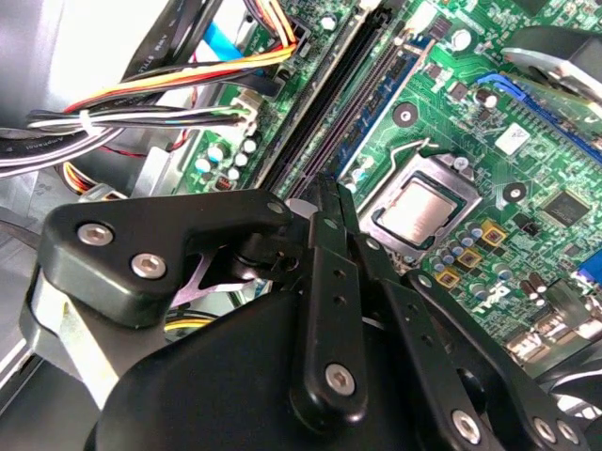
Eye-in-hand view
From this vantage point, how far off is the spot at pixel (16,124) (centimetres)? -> Around 21.2 cm.
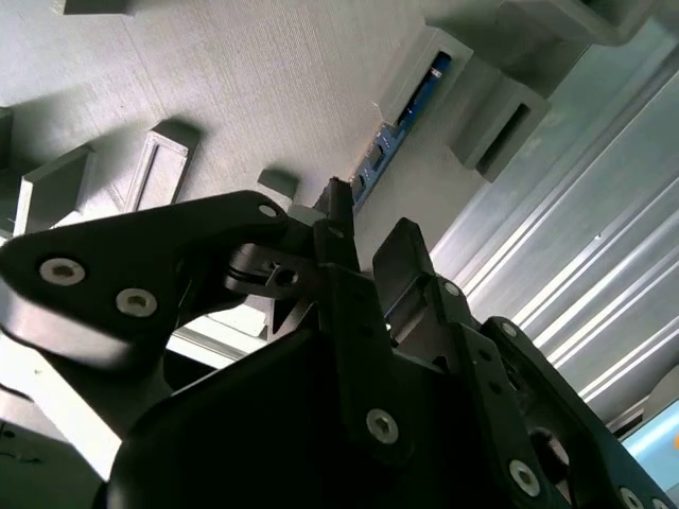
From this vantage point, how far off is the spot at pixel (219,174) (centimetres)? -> Around 18.8 cm.
